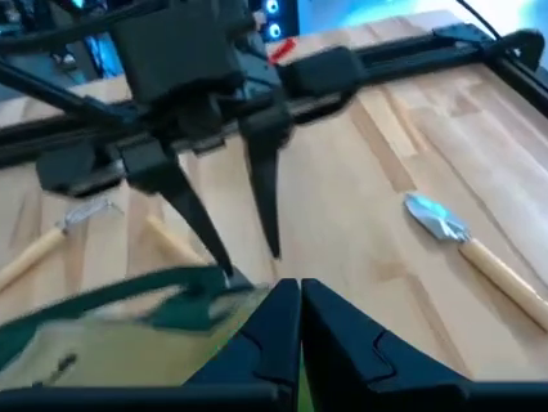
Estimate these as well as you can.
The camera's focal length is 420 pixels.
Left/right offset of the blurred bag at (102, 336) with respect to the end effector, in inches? It comes to 3.6in to the left.
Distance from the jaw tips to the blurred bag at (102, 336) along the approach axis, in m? Looks like 0.078m.
